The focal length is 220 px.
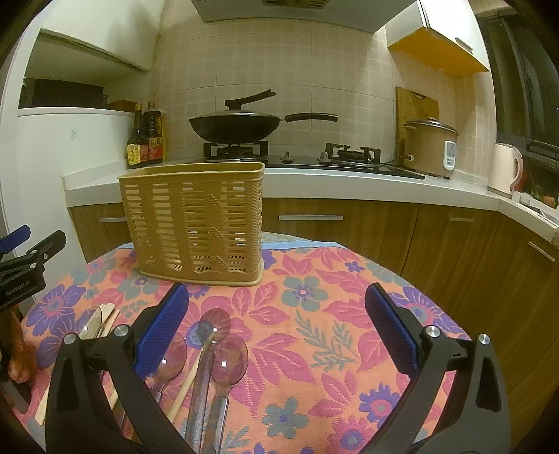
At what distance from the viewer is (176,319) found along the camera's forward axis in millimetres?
88

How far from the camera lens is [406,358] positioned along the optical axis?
0.058 meters

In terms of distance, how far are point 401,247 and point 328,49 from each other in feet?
3.209

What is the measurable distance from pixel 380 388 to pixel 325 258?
0.223 meters

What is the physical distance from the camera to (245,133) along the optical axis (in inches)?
24.28

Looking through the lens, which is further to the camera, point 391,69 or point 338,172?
point 391,69

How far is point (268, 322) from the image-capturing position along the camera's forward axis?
21.3 centimetres

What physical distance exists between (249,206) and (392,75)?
1.189 metres

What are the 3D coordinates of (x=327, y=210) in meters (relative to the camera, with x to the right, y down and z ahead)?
(0.108, -0.037, 0.462)

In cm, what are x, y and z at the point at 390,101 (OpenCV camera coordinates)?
(59.0, -66.7, 88.2)

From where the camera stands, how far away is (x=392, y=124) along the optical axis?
93.1cm

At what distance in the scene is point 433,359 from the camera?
0.046m

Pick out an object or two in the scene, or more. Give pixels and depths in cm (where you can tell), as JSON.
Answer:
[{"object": "slatted holder", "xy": [196, 224], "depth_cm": 23.3}, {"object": "clear plastic spoons", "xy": [224, 353]}, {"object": "flowered cloth", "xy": [314, 314], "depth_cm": 22.5}]

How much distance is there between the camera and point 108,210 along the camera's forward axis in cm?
42.6

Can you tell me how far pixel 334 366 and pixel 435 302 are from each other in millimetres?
758

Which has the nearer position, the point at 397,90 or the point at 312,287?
the point at 312,287

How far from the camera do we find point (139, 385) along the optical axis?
3.8 cm

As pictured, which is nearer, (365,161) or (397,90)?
(365,161)
